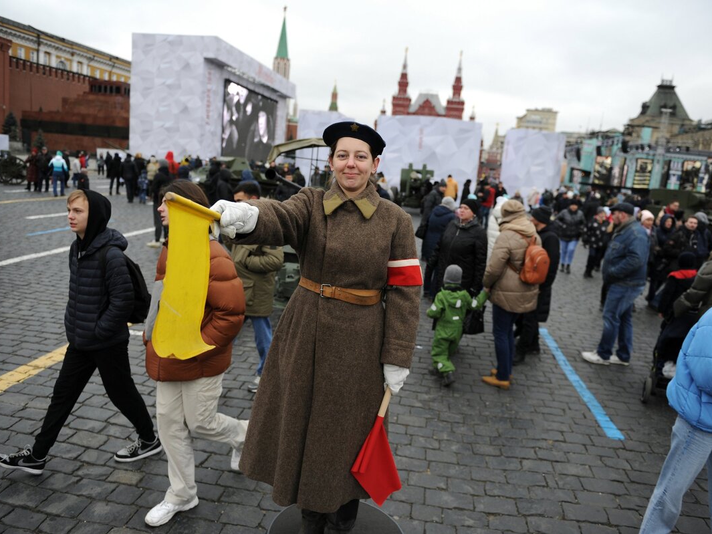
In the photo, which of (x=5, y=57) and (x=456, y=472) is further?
(x=5, y=57)

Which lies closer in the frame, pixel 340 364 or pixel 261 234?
pixel 261 234

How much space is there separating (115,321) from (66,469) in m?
1.11

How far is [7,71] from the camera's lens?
132 feet

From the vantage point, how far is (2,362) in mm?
4842

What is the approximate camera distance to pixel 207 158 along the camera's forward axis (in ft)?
94.7

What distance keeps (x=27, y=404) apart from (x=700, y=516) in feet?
16.5

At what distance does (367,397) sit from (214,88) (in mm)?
29803

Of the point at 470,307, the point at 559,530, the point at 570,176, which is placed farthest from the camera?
the point at 570,176

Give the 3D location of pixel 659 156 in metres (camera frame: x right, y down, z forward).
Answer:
(26.09, -9.54, 43.49)

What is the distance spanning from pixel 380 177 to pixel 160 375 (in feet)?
46.2

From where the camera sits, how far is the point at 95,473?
336 centimetres

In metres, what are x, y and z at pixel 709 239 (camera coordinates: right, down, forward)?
(6.18, -0.48, 8.83)

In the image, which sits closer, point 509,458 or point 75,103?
point 509,458

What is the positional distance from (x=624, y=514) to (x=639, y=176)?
48110 millimetres

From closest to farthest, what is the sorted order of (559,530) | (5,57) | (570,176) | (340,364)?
(340,364) < (559,530) < (5,57) < (570,176)

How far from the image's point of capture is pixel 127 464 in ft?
11.4

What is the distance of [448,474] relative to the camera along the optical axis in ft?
12.0

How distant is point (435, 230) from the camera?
8.36 metres

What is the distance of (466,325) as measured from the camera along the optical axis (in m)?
5.60

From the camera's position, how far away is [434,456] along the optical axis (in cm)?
389

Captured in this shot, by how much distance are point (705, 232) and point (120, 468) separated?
9.46 m

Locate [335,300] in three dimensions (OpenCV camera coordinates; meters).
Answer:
(-0.08, 0.14, 2.14)
